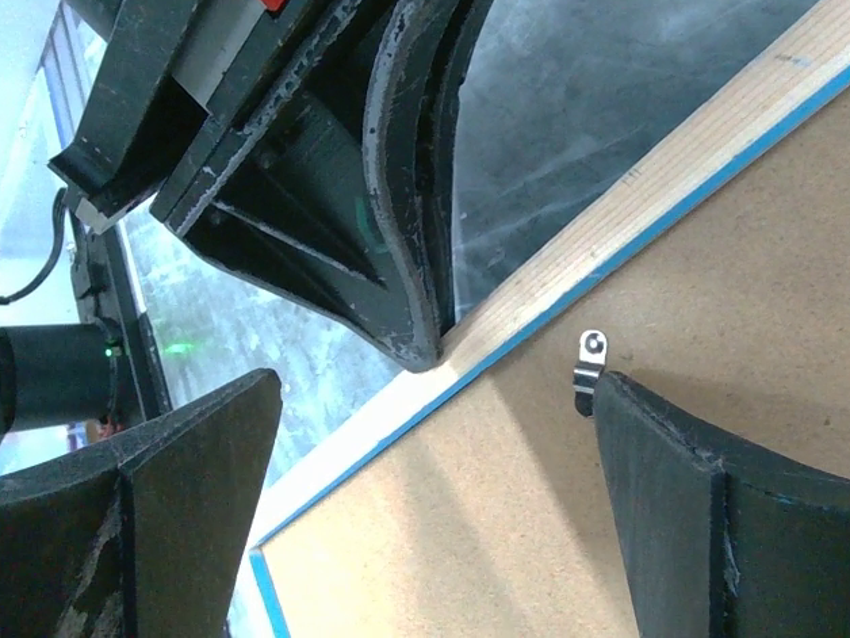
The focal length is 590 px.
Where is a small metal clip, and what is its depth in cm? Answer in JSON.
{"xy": [589, 367], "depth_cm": 15.7}
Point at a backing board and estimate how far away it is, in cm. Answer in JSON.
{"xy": [822, 286], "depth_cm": 12.3}
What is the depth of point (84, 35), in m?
0.43
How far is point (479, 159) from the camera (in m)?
0.19
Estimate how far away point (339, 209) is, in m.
0.14
